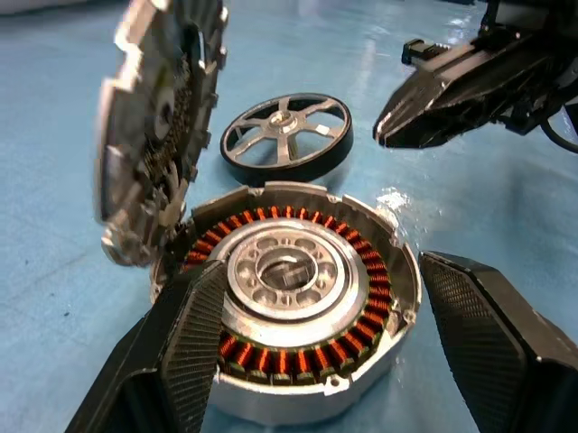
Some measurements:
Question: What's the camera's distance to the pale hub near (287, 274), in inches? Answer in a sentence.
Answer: The distance between the lens and the pale hub near (287, 274) is 5 inches.

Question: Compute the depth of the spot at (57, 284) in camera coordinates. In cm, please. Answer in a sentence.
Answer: The spot at (57, 284) sits 15 centimetres from the camera.

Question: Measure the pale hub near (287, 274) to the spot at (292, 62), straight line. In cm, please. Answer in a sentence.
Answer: The distance from the pale hub near (287, 274) to the spot at (292, 62) is 33 centimetres.

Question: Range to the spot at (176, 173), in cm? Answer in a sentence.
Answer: Along the camera's viewing axis, the spot at (176, 173) is 13 centimetres out.

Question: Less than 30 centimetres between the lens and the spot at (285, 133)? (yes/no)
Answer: yes

